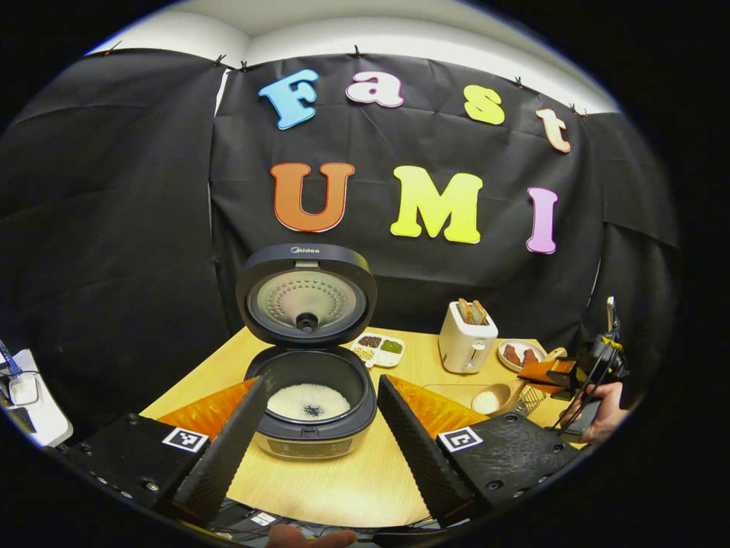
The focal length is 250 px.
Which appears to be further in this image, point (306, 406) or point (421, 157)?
point (421, 157)

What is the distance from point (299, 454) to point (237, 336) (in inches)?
20.54

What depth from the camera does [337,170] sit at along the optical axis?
2.664 feet

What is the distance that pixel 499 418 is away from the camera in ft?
0.240

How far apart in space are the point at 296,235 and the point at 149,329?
0.709 m

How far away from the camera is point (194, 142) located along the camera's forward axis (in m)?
0.616

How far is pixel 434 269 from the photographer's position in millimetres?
880

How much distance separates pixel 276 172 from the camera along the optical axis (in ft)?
2.634

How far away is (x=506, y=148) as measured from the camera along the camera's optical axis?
0.701m

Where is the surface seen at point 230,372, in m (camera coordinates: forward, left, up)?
(0.501, 0.334, -0.289)

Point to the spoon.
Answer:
[492, 397]

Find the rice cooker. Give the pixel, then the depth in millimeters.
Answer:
(309, 407), 397 millimeters

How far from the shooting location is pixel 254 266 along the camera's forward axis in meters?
0.295

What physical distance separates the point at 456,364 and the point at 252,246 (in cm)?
85.2

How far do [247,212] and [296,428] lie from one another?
85.1 centimetres

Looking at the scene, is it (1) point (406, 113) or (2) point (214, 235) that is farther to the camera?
(2) point (214, 235)

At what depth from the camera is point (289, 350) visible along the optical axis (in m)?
0.428

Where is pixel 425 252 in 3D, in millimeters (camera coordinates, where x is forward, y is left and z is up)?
(872, -224, 90)

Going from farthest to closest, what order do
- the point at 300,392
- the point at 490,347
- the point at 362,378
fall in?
1. the point at 490,347
2. the point at 300,392
3. the point at 362,378
